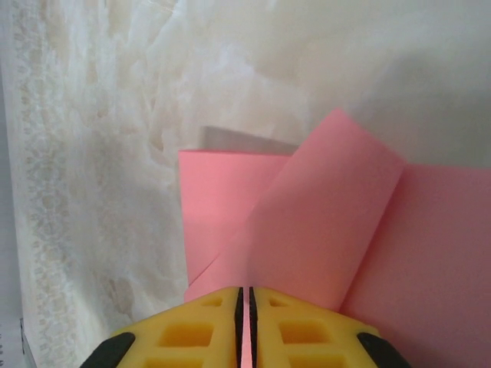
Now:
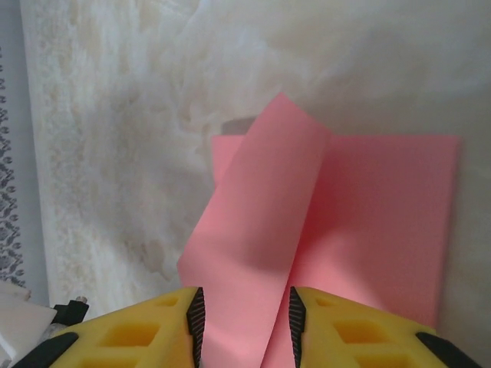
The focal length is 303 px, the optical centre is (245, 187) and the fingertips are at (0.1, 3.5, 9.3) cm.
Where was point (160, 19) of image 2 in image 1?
[131, 23]
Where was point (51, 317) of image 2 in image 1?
out of view
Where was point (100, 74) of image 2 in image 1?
[69, 80]
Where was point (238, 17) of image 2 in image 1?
[220, 30]
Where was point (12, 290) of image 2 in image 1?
out of view
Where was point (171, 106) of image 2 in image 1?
[142, 129]
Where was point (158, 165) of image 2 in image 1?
[129, 196]
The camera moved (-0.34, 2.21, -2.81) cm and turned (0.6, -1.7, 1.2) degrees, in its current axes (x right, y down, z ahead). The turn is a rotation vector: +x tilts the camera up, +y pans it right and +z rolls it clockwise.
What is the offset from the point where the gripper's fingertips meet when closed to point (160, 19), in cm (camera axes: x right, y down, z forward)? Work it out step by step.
In image 1: (131, 23)
Lens distortion: small
Without the rotation = (131, 23) rotated by (-0.6, 1.7, -1.2) degrees = (138, 31)
Disparity in x = 138 − 160 = -22 px
Pixels from centre = 138 − 245 = -107 px
Depth = (focal length × move right − pixels from centre × move ahead) ÷ disparity = (303 × (-0.34) − (-107) × (-2.81)) ÷ (-22) = (-103.02 − 300.67) ÷ (-22) = -403.69 ÷ (-22) = 18.3 cm
Right of the camera = (x − centre x) × depth ÷ focal length = (160 − 245) × 18.3 ÷ 303 = -5.1 cm
Down from the camera = (y − centre y) × depth ÷ focal length = (19 − 187) × 18.3 ÷ 303 = -10.1 cm
Offset = (right, down, depth) − fingertips = (-5.1, -10.1, 18.3) − (0.1, 3.5, 9.3) = (-5.2, -13.6, 9.0) cm
Is that point where the fingertips would close? no
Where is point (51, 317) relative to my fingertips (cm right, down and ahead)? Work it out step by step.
In image 1: out of view, so can't triangulate
Estimated depth ≈ 11.6 cm
Right of the camera ≈ -7.6 cm
Down from the camera ≈ 5.1 cm
Offset = (right, down, depth) − fingertips = (-7.6, 5.1, 11.6) − (0.1, 3.5, 9.3) = (-7.7, 1.6, 2.3) cm
Is that point where the fingertips would close? no
